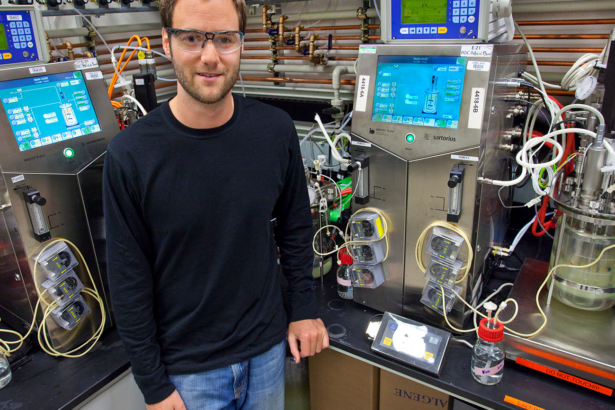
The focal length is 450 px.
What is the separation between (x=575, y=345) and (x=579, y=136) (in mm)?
710

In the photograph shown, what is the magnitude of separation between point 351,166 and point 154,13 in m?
1.96

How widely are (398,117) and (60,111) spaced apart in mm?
995

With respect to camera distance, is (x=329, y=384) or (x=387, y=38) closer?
(x=387, y=38)

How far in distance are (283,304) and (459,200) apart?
607 millimetres

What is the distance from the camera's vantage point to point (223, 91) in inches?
40.5

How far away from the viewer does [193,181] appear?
1.07 meters

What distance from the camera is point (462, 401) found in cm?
135

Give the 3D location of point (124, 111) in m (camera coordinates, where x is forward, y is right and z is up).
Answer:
(1.72, -0.70, 0.36)

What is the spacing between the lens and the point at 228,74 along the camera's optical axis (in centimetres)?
104

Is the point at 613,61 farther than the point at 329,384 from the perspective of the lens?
No

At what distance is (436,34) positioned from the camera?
49.1 inches

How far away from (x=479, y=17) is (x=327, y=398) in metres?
1.44

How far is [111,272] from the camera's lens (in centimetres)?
108

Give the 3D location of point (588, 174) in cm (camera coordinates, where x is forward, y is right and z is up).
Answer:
(124, 76, 8)

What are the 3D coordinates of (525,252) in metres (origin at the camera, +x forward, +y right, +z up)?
(1.82, 0.87, -0.19)

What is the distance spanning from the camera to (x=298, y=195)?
132cm

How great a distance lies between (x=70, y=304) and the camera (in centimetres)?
139

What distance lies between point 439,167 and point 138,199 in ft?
2.61

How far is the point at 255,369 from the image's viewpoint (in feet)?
4.16

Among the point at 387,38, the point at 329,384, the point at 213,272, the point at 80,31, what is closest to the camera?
the point at 213,272

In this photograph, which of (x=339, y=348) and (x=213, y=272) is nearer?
(x=213, y=272)

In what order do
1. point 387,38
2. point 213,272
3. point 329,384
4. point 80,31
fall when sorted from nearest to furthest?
point 213,272 → point 387,38 → point 329,384 → point 80,31
